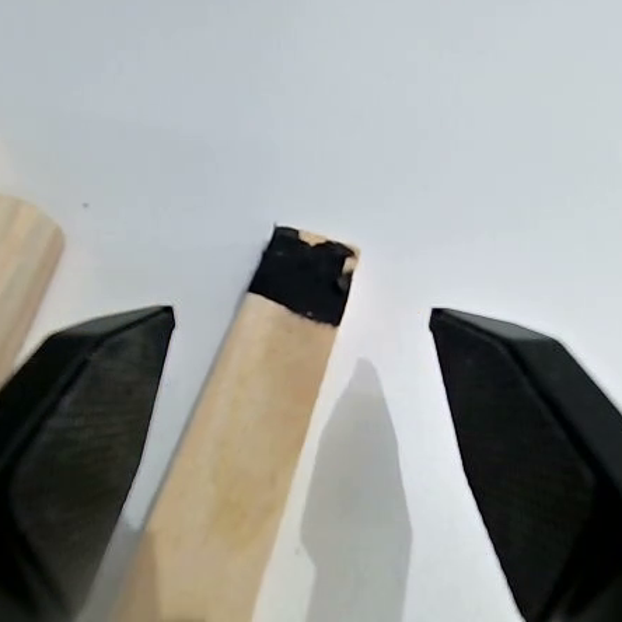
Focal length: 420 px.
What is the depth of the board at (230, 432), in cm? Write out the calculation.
Physical size ≈ 2.5 cm
Edges: (193, 420), (297, 456)
Size in the image = √((297 - 193)² + (456 - 420)²) = 110 px
Distance = focal length × physical size / size in the image = 420 × 2.5 / 110 = 9.5 cm
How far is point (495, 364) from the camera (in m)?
0.069
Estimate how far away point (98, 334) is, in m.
0.074
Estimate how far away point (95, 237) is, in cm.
12.0
